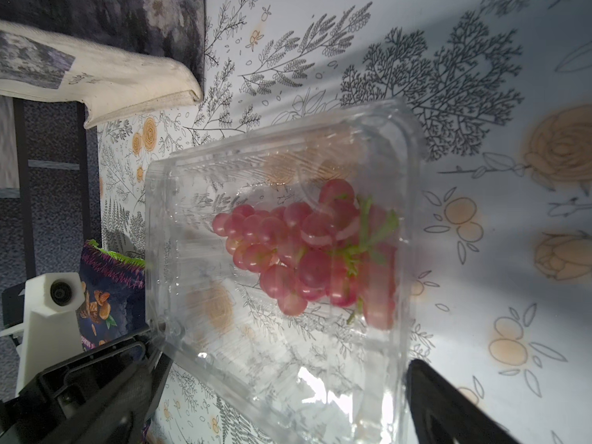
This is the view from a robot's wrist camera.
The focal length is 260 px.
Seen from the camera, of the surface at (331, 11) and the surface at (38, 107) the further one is the surface at (38, 107).
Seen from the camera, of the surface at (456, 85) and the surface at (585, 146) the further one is the surface at (456, 85).
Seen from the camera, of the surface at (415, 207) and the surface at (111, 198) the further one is the surface at (111, 198).
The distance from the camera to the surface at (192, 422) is 0.290 m.
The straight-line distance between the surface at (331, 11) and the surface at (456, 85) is 0.088 m.
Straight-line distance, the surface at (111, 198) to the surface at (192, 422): 0.333 m.
